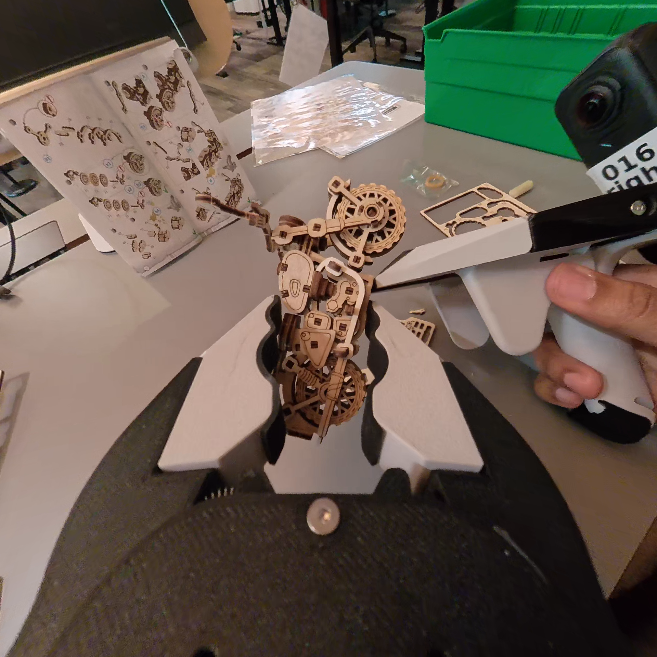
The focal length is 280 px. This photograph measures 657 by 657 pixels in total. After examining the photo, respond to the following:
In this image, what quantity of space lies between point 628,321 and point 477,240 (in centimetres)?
7.1

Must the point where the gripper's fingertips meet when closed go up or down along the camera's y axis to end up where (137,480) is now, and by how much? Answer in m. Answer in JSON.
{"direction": "down", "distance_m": 0.047}

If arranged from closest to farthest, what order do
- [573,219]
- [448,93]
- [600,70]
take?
1. [573,219]
2. [600,70]
3. [448,93]

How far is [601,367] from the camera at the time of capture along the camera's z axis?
0.471ft

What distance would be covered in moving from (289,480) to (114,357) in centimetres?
21.1

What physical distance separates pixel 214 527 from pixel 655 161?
0.801 feet

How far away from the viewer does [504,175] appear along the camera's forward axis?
323mm

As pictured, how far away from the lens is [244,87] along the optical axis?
2.94m

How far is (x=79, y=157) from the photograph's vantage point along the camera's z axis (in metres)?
0.26

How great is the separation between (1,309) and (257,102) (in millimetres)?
572

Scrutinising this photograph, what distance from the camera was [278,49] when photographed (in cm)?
354.5

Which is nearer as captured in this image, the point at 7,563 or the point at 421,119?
the point at 7,563

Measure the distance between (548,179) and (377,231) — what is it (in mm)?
306

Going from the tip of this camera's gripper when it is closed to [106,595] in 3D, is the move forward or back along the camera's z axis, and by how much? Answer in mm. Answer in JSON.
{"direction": "back", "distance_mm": 111}

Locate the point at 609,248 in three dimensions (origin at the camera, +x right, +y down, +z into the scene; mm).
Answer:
(132, -37, 129)

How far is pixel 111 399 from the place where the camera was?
9.46 inches

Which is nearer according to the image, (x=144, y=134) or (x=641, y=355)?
(x=641, y=355)

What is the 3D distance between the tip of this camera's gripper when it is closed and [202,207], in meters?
0.27

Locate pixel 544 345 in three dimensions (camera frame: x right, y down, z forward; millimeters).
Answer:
(125, 10, 160)

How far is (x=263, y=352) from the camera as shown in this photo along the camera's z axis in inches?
3.87

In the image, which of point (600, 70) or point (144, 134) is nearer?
point (600, 70)

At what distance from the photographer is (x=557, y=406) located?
0.600ft

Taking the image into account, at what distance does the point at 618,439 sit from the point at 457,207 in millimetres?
248

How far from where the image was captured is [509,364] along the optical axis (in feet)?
0.67

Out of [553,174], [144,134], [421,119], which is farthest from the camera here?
[421,119]

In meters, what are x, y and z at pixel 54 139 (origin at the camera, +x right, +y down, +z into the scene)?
(-0.248, -0.171, 0.250)

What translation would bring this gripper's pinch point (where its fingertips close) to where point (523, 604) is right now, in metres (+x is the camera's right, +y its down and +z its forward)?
(0.029, 0.055, -0.112)
